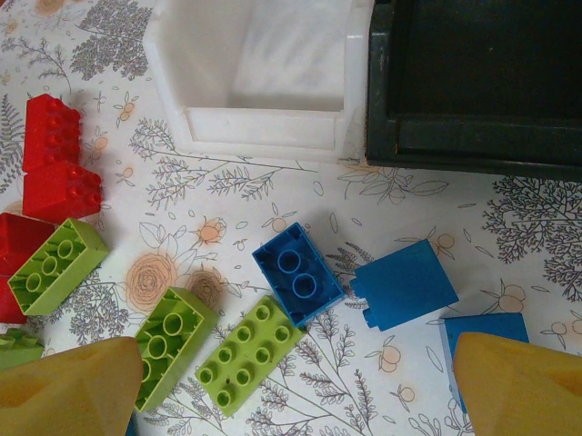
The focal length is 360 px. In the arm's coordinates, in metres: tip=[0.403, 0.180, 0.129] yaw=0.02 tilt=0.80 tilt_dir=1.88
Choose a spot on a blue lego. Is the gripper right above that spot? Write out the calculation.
Blue lego: at (306, 286)
Where the gripper would land: (353, 342)
Error right in the image ≈ -0.021 m
Error up in the image ≈ 0.029 m
Image right, in the arm's axes = (cos(yaw), sin(yaw)) = (cos(0.02), sin(0.02)) = (1.000, 0.020)
Image up, in the arm's axes = (-sin(yaw), cos(yaw)) = (-0.020, 1.000)
Move = error right × image right + error up × image up = -0.021 × (1.000, 0.020) + 0.029 × (-0.020, 1.000) = (-0.022, 0.029) m
New position = tip + move = (0.403, 0.180) + (-0.022, 0.029) = (0.381, 0.209) m
Length of the move = √((-0.022)² + 0.029²) = 0.036 m
Lined up (within 0.02 m)? 0.036 ≥ 0.02, so no
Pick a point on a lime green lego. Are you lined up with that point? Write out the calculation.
Lime green lego: at (71, 253)
Where the gripper would land: (353, 342)
Error right in the image ≈ -0.184 m
Error up in the image ≈ 0.059 m
Image right, in the arm's axes = (cos(yaw), sin(yaw)) = (cos(0.02), sin(0.02)) = (1.000, 0.020)
Image up, in the arm's axes = (-sin(yaw), cos(yaw)) = (-0.020, 1.000)
Move = error right × image right + error up × image up = -0.184 × (1.000, 0.020) + 0.059 × (-0.020, 1.000) = (-0.185, 0.055) m
New position = tip + move = (0.403, 0.180) + (-0.185, 0.055) = (0.218, 0.235) m
Length of the move = √((-0.185)² + 0.055²) = 0.193 m
Lined up (within 0.02 m)? 0.193 ≥ 0.02, so no
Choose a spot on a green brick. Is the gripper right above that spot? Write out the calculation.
Green brick: at (180, 322)
Where the gripper would land: (353, 342)
Error right in the image ≈ -0.103 m
Error up in the image ≈ 0.012 m
Image right, in the arm's axes = (cos(yaw), sin(yaw)) = (cos(0.02), sin(0.02)) = (1.000, 0.020)
Image up, in the arm's axes = (-sin(yaw), cos(yaw)) = (-0.020, 1.000)
Move = error right × image right + error up × image up = -0.103 × (1.000, 0.020) + 0.012 × (-0.020, 1.000) = (-0.103, 0.010) m
New position = tip + move = (0.403, 0.180) + (-0.103, 0.010) = (0.300, 0.190) m
Length of the move = √((-0.103)² + 0.010²) = 0.103 m
Lined up (within 0.02 m)? 0.103 ≥ 0.02, so no
